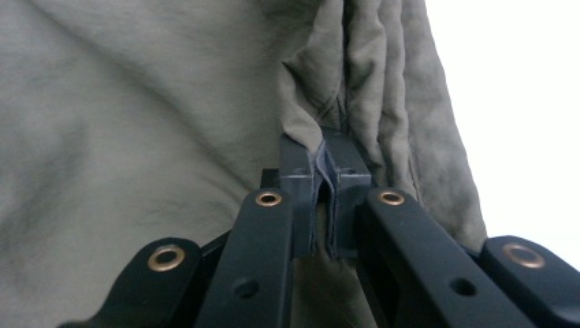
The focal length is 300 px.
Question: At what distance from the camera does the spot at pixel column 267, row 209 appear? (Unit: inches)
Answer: 2.9 in

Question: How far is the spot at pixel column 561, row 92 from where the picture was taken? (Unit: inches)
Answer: 8.4 in

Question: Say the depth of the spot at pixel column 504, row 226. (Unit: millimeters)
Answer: 185 mm

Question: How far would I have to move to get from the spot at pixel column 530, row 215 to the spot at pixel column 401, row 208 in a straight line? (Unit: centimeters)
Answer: 17.5 cm

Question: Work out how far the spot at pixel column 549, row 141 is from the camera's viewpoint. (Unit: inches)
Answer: 8.0 in

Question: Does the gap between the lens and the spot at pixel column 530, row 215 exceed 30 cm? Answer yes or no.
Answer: no

